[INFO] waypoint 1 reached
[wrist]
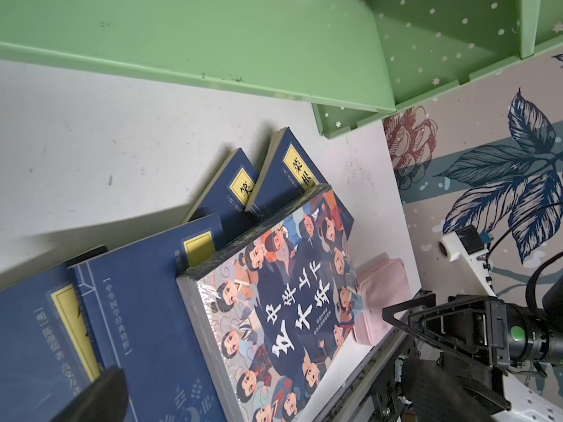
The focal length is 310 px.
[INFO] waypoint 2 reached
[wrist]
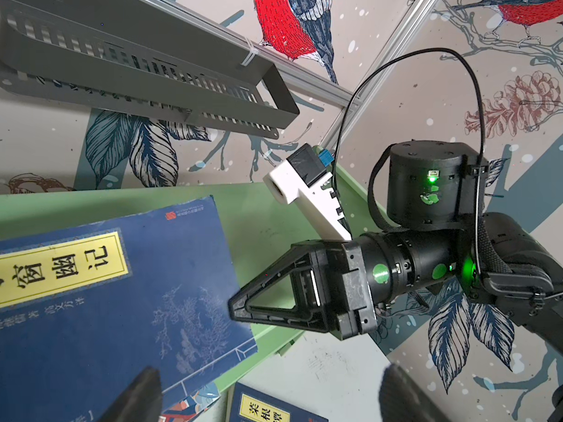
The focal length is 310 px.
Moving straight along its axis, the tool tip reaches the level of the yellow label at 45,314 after 3.0 in.
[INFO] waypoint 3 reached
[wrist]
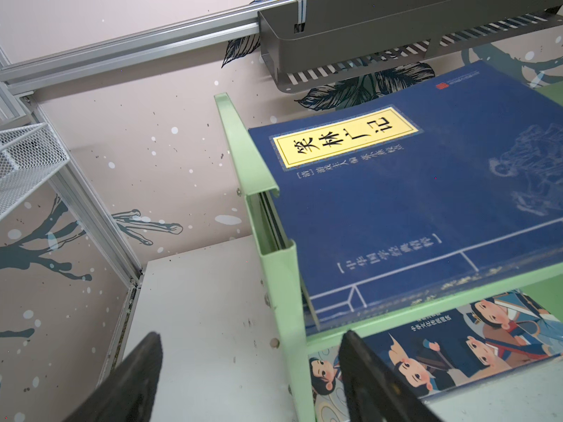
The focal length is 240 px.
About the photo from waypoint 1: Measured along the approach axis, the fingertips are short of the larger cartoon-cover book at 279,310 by 6.5 in.
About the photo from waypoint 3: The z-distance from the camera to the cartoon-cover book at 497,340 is 8.3 in.
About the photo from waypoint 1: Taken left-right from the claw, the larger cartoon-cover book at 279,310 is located 0.5 in to the right.
